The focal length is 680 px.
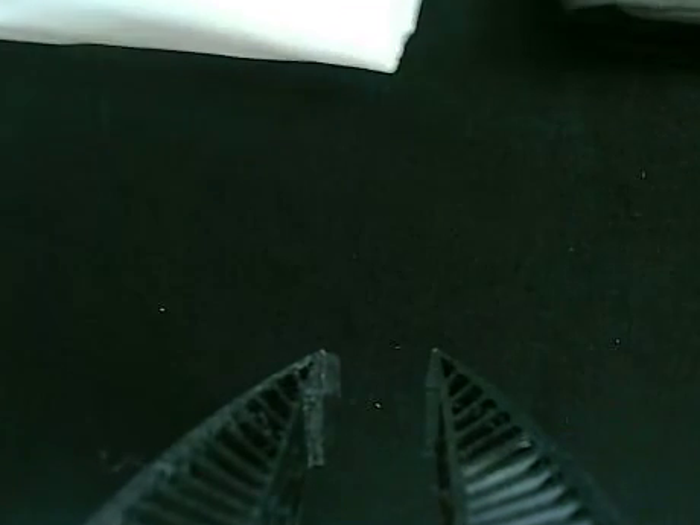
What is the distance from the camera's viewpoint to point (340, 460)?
0.844ft

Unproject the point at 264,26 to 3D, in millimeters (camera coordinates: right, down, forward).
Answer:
(-28, -78, 232)

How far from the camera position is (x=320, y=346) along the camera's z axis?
9.87 inches

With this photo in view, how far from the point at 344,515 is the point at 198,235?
0.390 ft

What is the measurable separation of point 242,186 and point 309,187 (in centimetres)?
2.3

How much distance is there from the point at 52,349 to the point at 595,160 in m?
0.205

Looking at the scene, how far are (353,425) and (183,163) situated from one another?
113 mm

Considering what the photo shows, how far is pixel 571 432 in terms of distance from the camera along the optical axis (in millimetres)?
259

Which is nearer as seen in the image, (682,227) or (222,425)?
(222,425)

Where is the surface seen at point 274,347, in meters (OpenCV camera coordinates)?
(-0.027, 0.031, 0.250)

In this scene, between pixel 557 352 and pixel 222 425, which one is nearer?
pixel 222 425

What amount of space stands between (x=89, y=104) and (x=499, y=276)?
0.154 metres

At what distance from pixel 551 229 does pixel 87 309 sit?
0.168 metres

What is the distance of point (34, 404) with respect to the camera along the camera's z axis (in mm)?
251

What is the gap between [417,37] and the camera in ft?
0.775

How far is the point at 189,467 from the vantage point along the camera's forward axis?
10.0 cm

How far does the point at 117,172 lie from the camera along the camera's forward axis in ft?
0.787

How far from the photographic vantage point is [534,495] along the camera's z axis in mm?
93

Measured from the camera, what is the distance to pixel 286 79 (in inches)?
9.33

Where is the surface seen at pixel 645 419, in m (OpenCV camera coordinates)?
(0.114, 0.060, 0.259)
